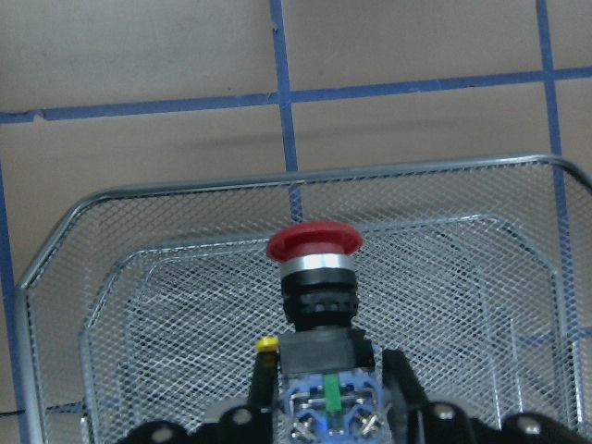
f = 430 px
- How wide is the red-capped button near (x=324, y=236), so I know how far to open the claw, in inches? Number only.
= 0.5
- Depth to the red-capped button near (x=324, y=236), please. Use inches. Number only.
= 6.4
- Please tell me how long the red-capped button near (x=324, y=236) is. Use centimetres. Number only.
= 3.7
